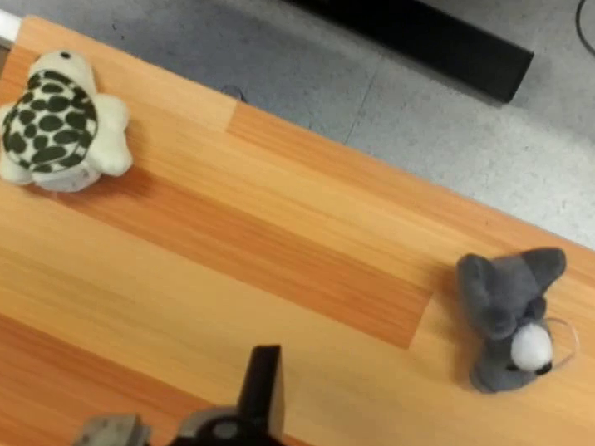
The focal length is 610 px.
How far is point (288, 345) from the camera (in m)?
0.292
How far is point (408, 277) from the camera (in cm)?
28.7
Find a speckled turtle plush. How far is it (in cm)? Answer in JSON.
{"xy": [62, 125], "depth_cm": 25.7}
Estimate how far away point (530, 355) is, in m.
0.261
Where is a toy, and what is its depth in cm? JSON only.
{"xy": [502, 283], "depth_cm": 26.7}
